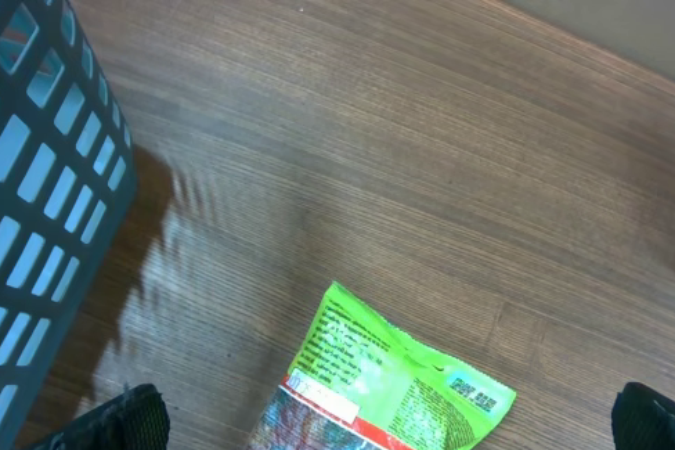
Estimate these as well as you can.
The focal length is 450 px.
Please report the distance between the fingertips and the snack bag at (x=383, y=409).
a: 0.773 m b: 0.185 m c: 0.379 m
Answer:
b: 0.185 m
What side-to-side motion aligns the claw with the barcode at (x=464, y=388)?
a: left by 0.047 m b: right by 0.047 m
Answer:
b: right by 0.047 m
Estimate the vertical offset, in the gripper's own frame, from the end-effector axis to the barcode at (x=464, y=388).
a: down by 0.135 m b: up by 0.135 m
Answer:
a: down by 0.135 m
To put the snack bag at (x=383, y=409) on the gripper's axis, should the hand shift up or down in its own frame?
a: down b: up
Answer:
a: down
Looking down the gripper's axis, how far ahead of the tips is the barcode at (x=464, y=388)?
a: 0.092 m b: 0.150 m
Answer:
b: 0.150 m
